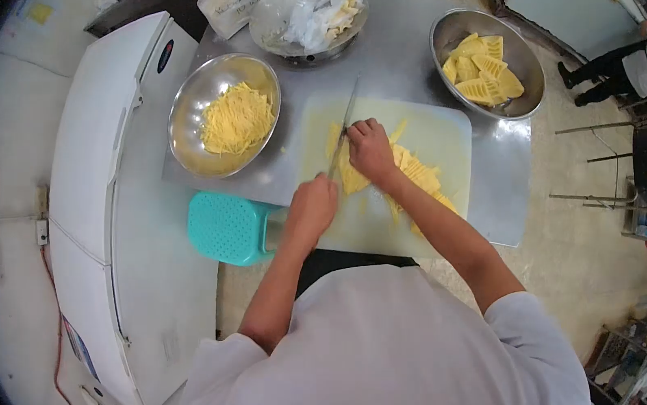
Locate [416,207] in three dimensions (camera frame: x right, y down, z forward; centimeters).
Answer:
(16.0, 0.9, 40.7)

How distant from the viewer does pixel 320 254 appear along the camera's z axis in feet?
1.63

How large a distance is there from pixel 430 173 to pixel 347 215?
19.8 centimetres

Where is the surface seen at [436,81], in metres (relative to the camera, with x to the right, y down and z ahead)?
(0.293, -0.321, 0.555)

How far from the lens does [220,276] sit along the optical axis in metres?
1.46

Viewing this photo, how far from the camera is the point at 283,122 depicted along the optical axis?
1.926 feet

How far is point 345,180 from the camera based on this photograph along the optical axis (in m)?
0.52

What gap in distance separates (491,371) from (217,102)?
0.71 m

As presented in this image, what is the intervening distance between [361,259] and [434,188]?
0.22 m

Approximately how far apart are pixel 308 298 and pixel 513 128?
0.65 meters

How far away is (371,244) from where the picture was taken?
0.48m

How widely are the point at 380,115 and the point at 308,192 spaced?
0.27 metres

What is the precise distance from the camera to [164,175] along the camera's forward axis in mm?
659

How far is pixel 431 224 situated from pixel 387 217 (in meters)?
0.12

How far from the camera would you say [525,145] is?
501 mm

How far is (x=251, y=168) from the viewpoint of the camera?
627 millimetres

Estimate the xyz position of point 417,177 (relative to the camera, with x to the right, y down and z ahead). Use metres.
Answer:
(0.195, -0.053, 0.492)

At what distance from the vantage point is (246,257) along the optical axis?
2.905 ft
